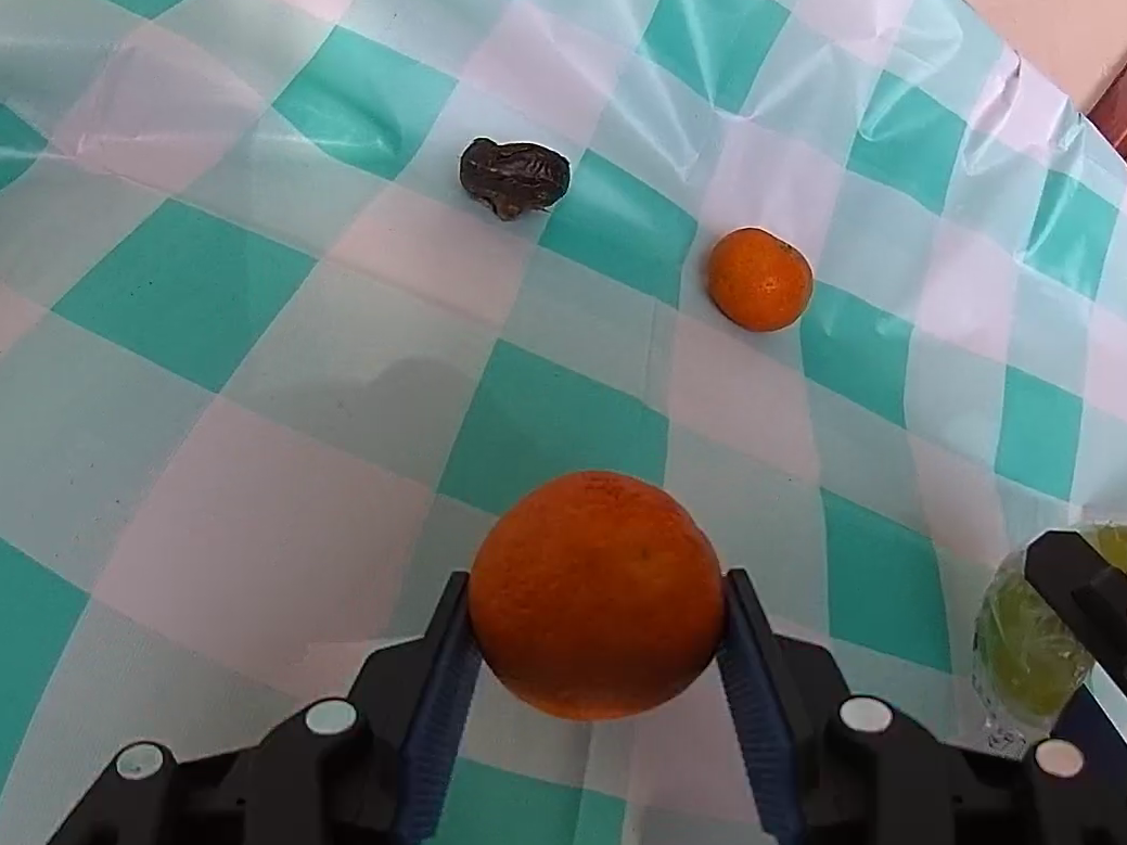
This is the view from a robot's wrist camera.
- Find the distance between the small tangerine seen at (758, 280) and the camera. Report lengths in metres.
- 0.239 metres
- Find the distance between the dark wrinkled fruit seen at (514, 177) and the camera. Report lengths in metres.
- 0.210 metres
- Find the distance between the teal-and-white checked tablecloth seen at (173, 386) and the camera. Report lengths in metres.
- 0.133 metres
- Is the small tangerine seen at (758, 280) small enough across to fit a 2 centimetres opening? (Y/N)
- N
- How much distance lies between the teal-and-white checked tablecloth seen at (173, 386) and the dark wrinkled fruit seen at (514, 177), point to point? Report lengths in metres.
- 0.128 metres
